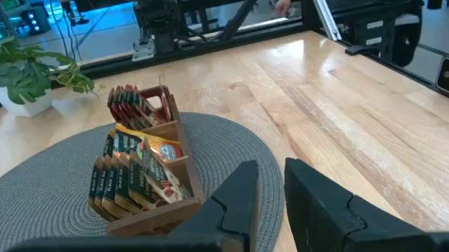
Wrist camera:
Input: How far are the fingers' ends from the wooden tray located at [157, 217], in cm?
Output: 15.3 cm.
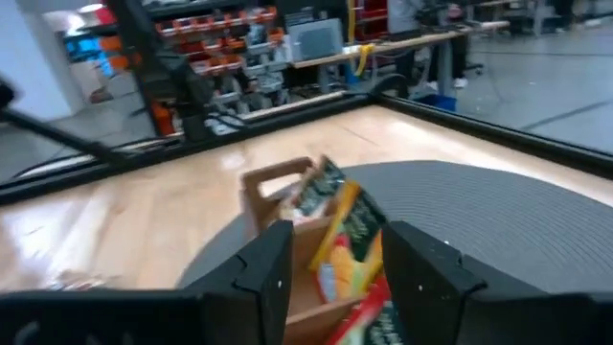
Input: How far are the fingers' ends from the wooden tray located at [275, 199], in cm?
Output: 18.8 cm.
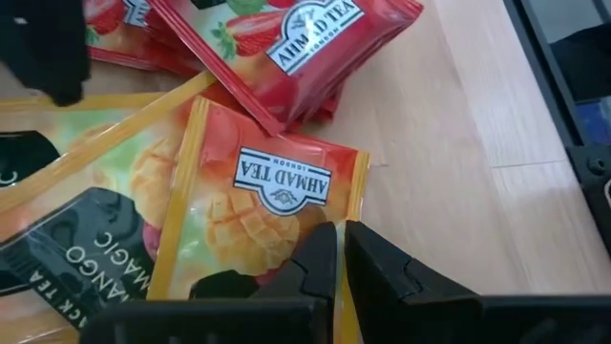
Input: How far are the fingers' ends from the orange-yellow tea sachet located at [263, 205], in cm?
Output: 3.1 cm.
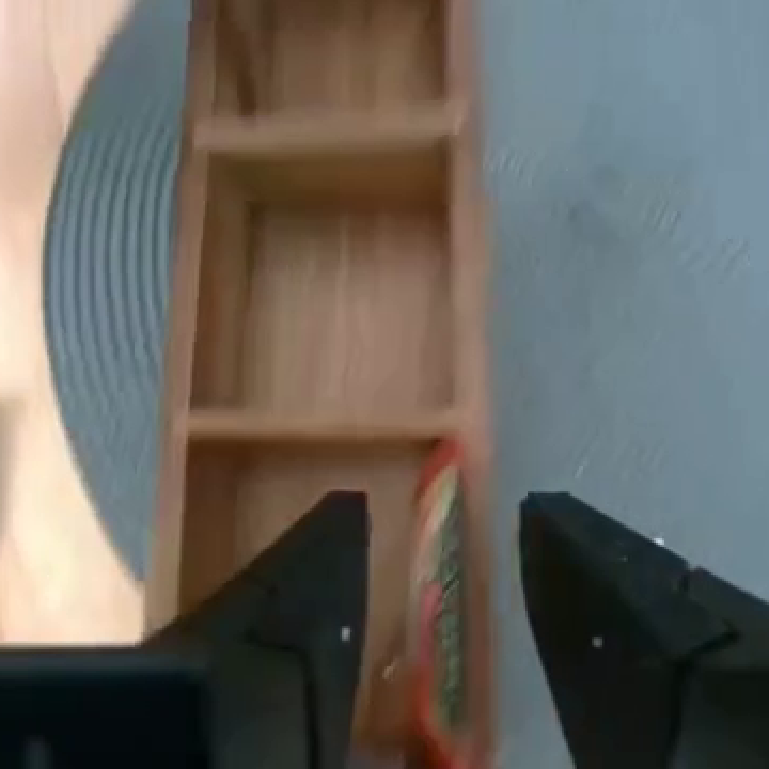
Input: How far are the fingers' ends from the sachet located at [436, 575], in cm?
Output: 4.5 cm.
